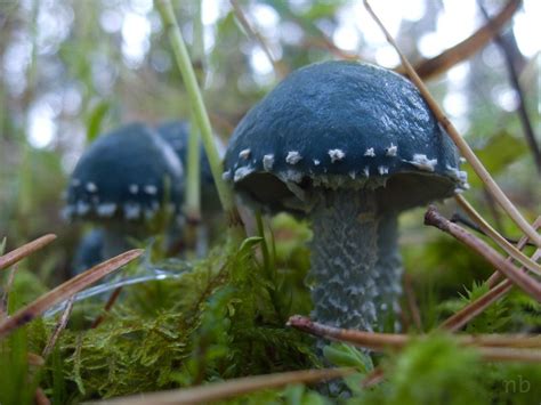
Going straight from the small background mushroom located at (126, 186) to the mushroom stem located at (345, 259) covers 3 inches.
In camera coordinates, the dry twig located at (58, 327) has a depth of 5 inches.
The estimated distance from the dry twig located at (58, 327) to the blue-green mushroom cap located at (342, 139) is 2 inches.
